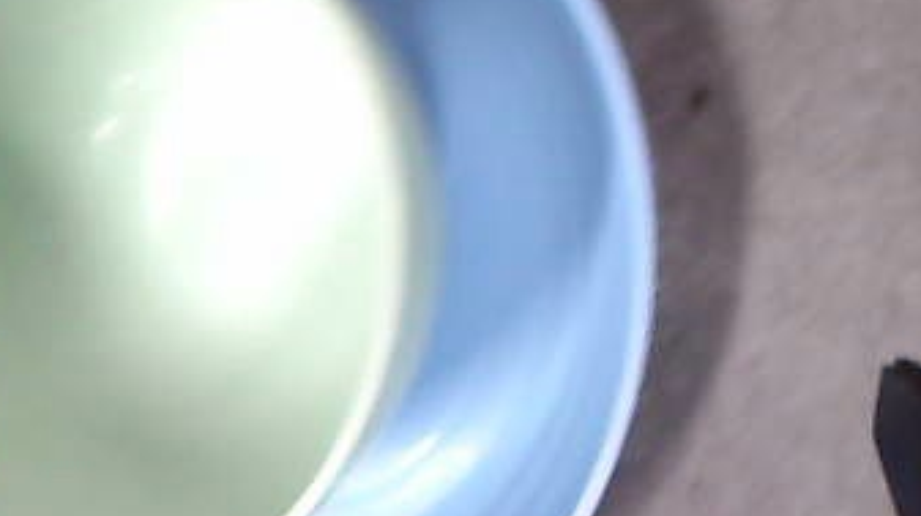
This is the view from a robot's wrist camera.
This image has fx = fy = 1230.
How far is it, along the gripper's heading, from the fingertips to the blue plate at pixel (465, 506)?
It's 11.2 centimeters.
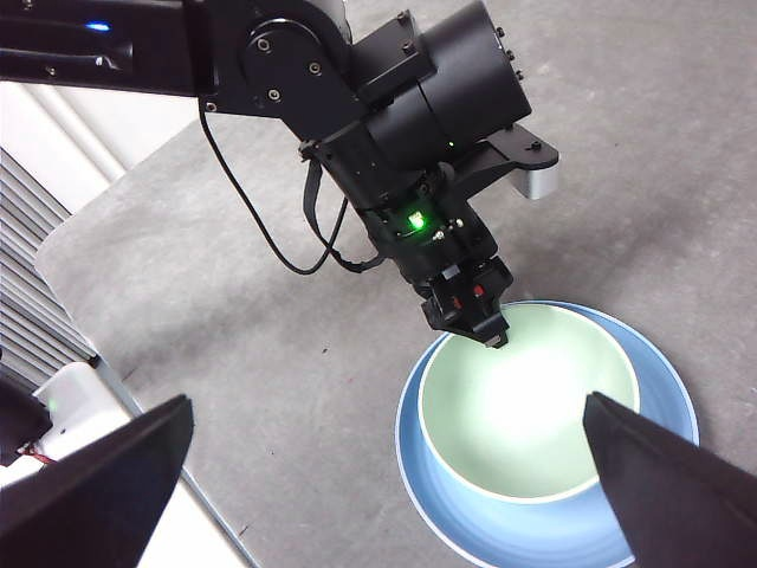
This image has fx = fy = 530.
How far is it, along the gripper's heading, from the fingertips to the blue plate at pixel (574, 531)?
It's 15.7 centimeters.
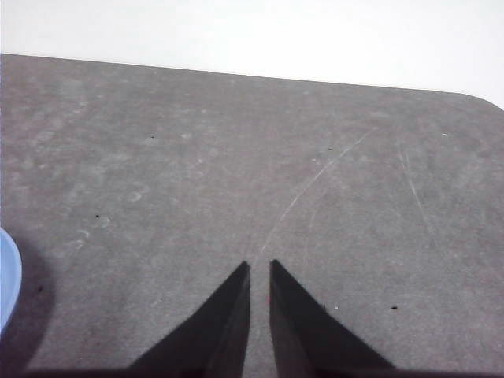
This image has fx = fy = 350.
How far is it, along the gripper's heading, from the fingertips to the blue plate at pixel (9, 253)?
It's 10.1 centimeters.
